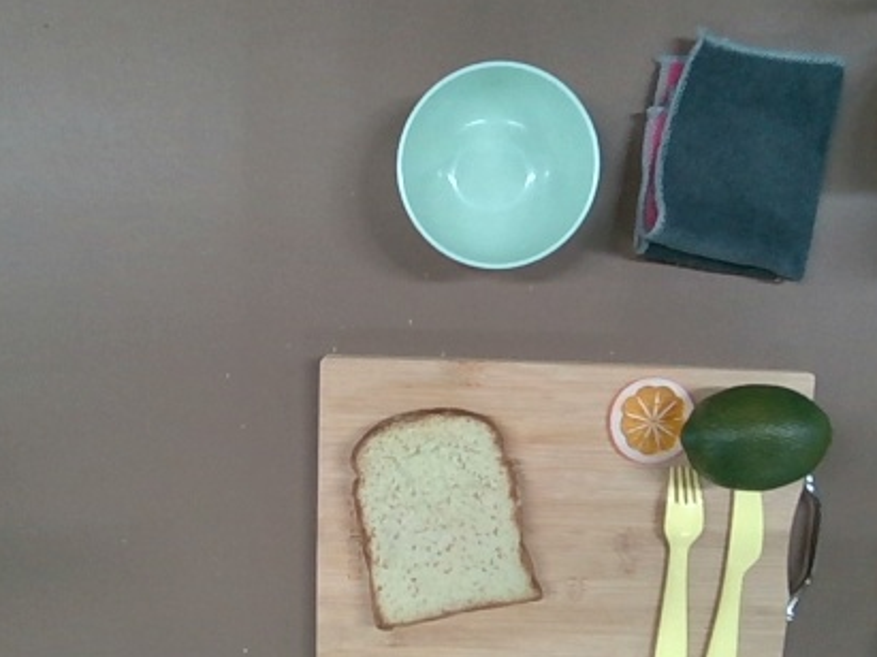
teleop here, will the green bowl fit between the pads at 6.4 cm open?
a. Yes b. No
Answer: b
Give the depth of the cutting board seen at <590, 504> relative to the camera.
a. 182.5 cm b. 101.3 cm c. 31.2 cm d. 56.2 cm
Answer: d
depth from camera for the green bowl
a. 106.0 cm b. 26.1 cm c. 13.0 cm d. 52.6 cm
Answer: d
